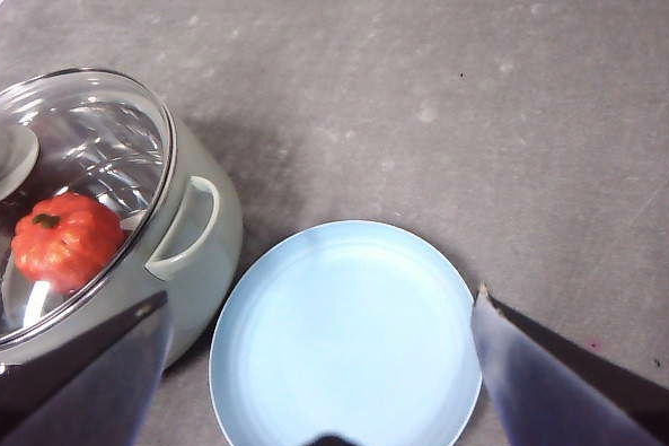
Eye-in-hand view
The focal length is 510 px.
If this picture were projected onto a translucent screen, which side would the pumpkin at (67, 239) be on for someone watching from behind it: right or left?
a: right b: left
a
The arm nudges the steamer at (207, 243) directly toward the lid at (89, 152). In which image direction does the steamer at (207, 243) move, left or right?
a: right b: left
b
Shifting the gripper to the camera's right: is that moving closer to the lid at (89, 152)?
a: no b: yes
a
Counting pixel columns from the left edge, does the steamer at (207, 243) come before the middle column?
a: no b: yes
b
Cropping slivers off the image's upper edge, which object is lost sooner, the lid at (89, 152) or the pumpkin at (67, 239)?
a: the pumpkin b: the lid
b
